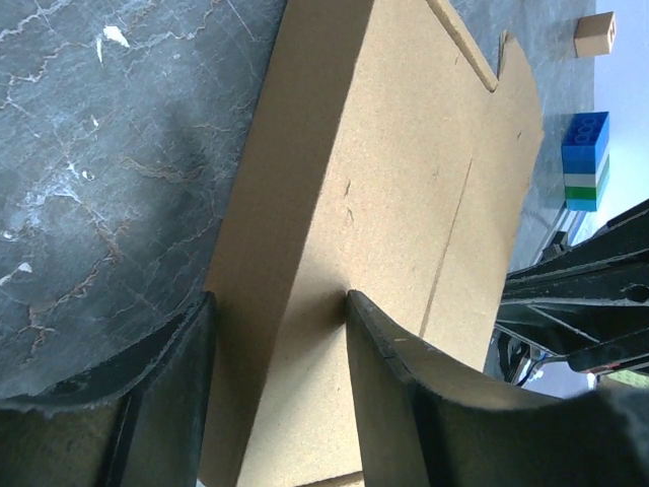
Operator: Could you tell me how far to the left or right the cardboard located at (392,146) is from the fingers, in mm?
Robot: Right by 39 millimetres.
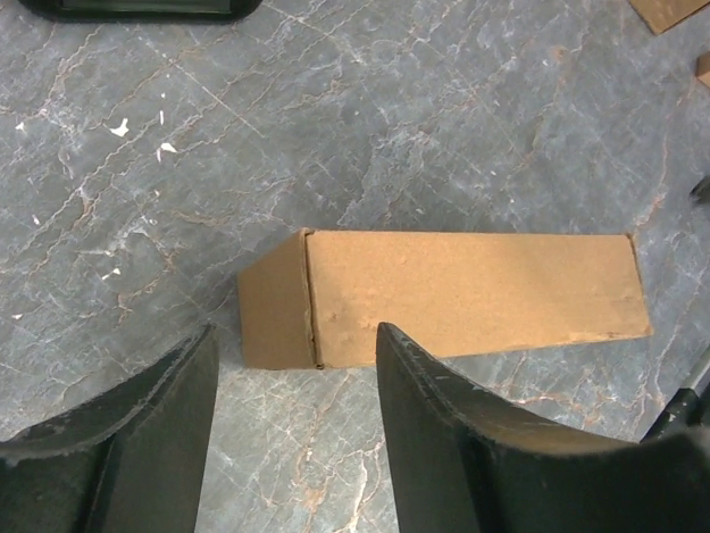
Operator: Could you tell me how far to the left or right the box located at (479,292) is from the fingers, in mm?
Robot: Right by 75 millimetres.
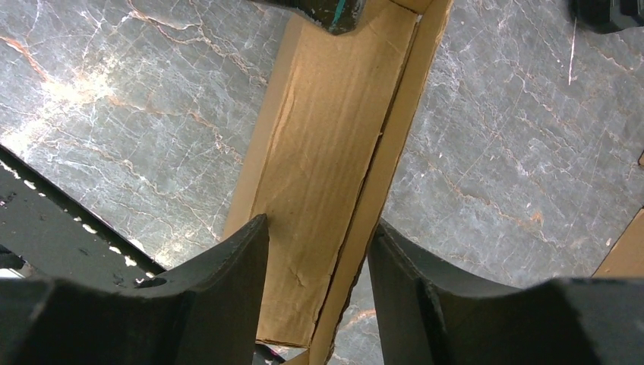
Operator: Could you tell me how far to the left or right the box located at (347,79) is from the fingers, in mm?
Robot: Right by 14 millimetres.
